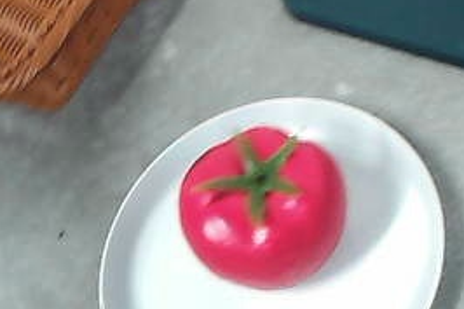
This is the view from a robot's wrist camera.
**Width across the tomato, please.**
Approximately 0.077 meters.

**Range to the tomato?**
It's about 0.359 meters away.

